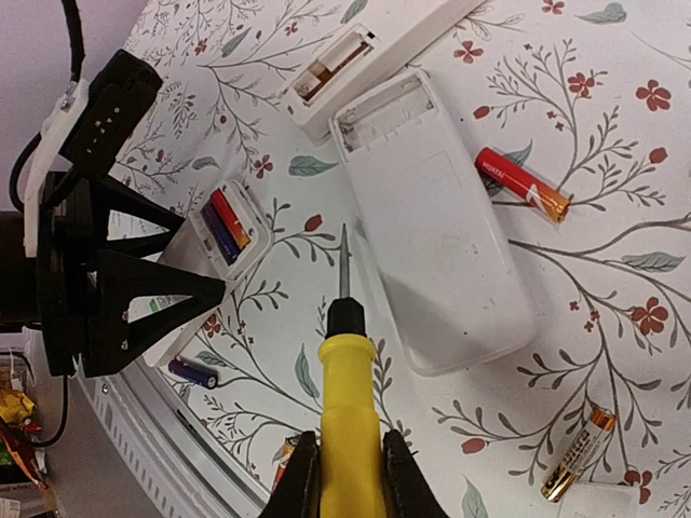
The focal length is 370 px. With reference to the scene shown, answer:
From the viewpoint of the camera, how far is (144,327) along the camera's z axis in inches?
6.76

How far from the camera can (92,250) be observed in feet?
0.489

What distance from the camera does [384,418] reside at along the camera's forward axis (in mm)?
160

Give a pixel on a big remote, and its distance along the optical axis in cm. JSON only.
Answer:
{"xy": [443, 237], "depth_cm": 13.8}

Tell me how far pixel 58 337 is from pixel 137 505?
9.88 inches

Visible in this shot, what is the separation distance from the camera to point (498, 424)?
135 millimetres

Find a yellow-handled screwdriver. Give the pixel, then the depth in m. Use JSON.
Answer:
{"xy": [348, 389], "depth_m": 0.099}

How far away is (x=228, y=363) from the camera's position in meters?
0.210

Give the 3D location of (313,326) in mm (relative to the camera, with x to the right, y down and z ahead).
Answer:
(-17, 35, 184)

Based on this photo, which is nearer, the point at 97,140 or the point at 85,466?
the point at 97,140

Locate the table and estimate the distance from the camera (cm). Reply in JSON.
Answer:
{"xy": [615, 130], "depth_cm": 12.2}

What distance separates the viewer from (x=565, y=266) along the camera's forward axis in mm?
130

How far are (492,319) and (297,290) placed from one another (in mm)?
102

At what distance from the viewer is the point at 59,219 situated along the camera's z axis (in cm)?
13.7

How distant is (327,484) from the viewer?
69 mm

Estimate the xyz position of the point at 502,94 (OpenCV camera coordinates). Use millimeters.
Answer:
(71, -75, 148)

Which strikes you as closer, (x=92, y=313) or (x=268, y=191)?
(x=92, y=313)

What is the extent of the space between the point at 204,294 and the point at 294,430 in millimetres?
87

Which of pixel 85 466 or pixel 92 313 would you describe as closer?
pixel 92 313

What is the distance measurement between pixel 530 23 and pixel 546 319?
142mm
